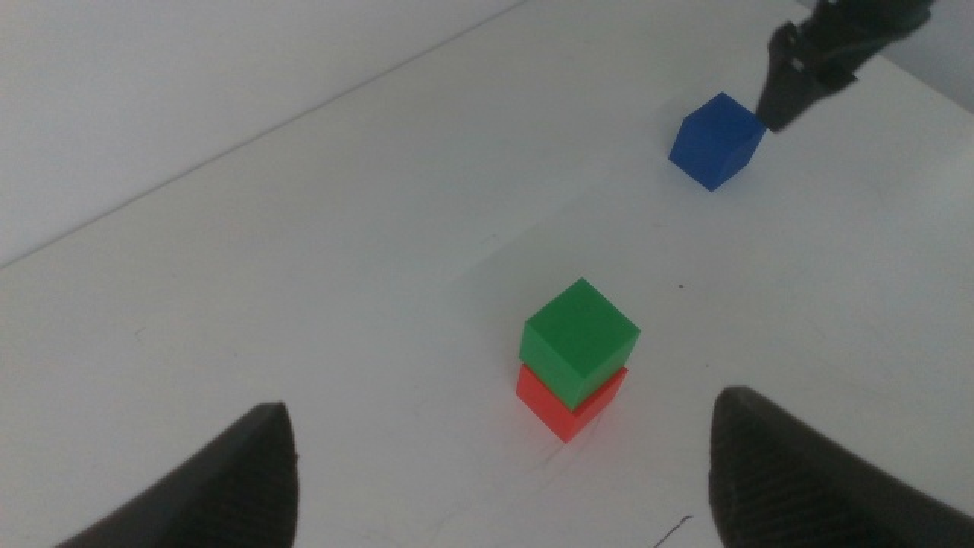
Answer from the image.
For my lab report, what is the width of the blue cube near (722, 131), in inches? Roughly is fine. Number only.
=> 3
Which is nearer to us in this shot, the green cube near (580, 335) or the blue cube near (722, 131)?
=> green cube
